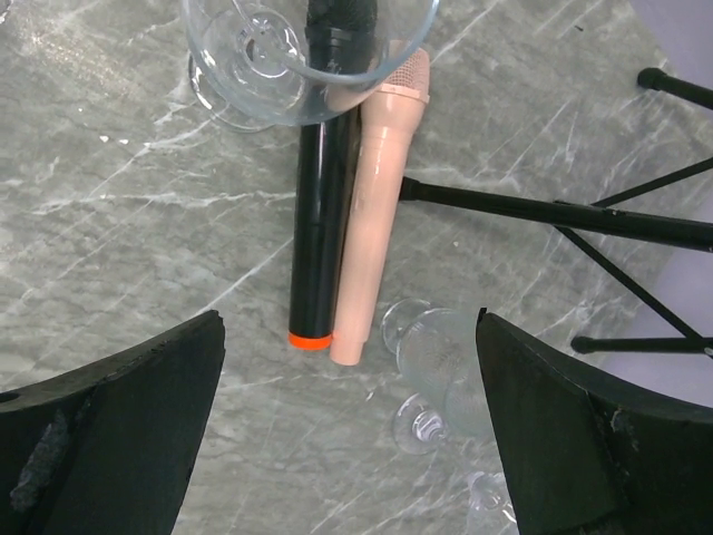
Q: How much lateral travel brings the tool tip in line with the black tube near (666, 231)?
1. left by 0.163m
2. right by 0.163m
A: 2
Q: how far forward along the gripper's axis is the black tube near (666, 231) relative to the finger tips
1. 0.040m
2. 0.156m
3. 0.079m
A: 3
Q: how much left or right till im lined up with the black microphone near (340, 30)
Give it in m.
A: Left by 0.011m
